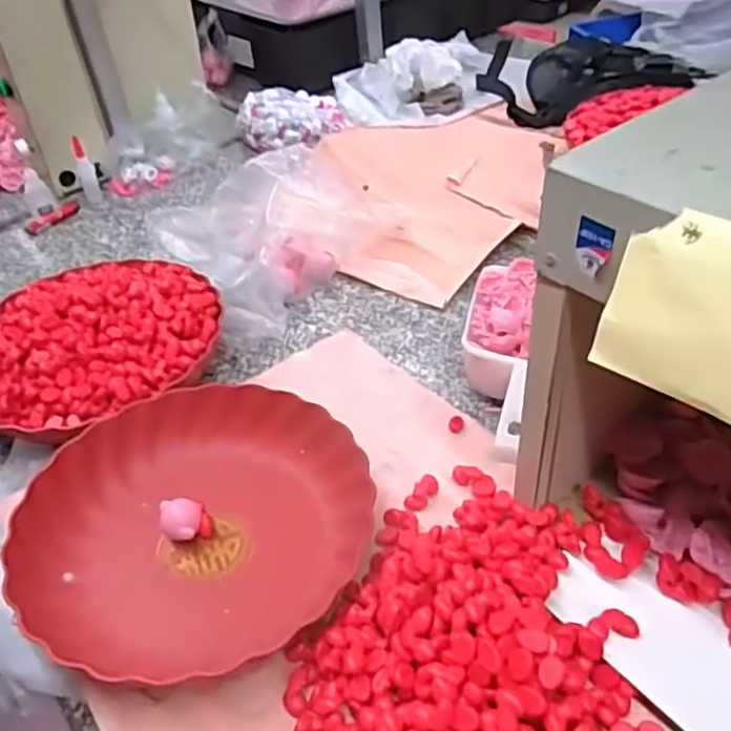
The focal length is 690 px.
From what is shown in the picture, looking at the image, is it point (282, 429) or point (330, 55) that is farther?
point (330, 55)

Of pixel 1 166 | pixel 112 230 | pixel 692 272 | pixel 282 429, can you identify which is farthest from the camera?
pixel 1 166

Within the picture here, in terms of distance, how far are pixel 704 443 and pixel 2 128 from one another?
41.10 inches

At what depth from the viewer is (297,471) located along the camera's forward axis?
1.796 ft

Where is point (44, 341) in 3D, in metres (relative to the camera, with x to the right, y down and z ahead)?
(-0.276, -0.020, 0.596)

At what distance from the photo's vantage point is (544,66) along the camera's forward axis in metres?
1.089

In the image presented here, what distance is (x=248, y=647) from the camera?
44.5 centimetres

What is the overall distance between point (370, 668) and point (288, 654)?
0.200ft

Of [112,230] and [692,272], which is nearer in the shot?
[692,272]

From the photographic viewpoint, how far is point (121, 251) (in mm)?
849

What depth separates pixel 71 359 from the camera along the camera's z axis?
585mm

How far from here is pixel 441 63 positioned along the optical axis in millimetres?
1074

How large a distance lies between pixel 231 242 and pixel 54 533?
368mm

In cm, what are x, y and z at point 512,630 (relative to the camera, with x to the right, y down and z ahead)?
(8.3, 15.1, 39.4)

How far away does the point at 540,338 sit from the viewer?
1.288 feet

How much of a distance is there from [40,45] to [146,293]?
16.97 inches

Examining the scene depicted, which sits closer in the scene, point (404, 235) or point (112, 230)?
point (404, 235)

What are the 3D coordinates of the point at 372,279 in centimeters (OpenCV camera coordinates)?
(0.7, -9.2, 74.3)

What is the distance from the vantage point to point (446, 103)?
1.102 meters

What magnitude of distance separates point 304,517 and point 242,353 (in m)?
0.220

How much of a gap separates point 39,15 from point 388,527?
29.64 inches

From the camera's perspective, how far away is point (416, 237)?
79.2cm

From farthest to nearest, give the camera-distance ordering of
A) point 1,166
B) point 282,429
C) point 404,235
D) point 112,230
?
1. point 1,166
2. point 112,230
3. point 404,235
4. point 282,429
